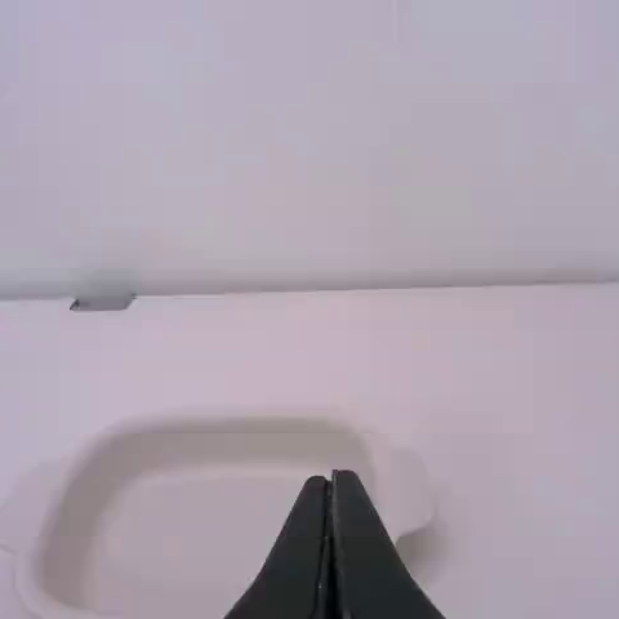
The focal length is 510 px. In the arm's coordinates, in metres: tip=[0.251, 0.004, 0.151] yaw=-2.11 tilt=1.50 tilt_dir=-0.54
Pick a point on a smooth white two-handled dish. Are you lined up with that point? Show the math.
Smooth white two-handled dish: pixel (43, 516)
Spot straight below the gripper: below the image
Gap right in the image ≈ -0.158 m
Gap up in the image ≈ 0.115 m
Image right, in the arm's axes = (cos(yaw), sin(yaw)) = (cos(-2.11), sin(-2.11)) = (-0.513, -0.858)
Image up, in the arm's axes = (-sin(yaw), cos(yaw)) = (0.858, -0.513)
Move = gap right · image right + gap up · image up = -0.158 · (-0.513, -0.858) + 0.115 · (0.858, -0.513) = (0.180, 0.077) m
Goal = tip + move = (0.251, 0.004) + (0.180, 0.077) = (0.431, 0.081) m
Length of the move = √(0.180² + 0.077²) = 0.196 m
Lined up (within 0.02 m)? 0.196 ≥ 0.02, so no
